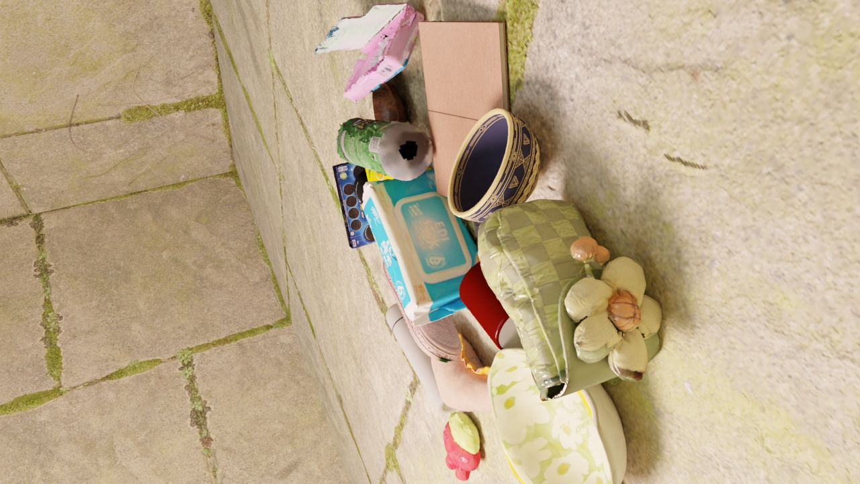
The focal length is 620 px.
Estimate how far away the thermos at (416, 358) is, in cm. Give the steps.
Edges: (389, 307), (449, 412)
Actual size parallel to the image plane ~ 20.6 cm
Size in pixels = sqrt((449 - 389)**2 + (412 - 307)**2) = 121 px
Depth = focal length * actual size / size in pixels = 620 * 20.6 / 121 = 105.6 cm
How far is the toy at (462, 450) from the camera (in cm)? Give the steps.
Edges: (459, 412), (466, 480)
Actual size parallel to the image plane ~ 11.2 cm
Size in pixels = sqrt((466 - 459)**2 + (480 - 412)**2) = 68 px
Depth = focal length * actual size / size in pixels = 620 * 11.2 / 68 = 102.1 cm
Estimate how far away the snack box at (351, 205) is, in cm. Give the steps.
Edges: (348, 163), (363, 245)
Actual size parallel to the image plane ~ 14.8 cm
Size in pixels = sqrt((363 - 348)**2 + (245 - 163)**2) = 83 px
Depth = focal length * actual size / size in pixels = 620 * 14.8 / 83 = 110.6 cm
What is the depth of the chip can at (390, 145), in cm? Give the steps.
Edges: (336, 144), (432, 154)
Actual size parallel to the image plane ~ 13.2 cm
Size in pixels = sqrt((432 - 336)**2 + (154 - 144)**2) = 97 px
Depth = focal length * actual size / size in pixels = 620 * 13.2 / 97 = 84.4 cm
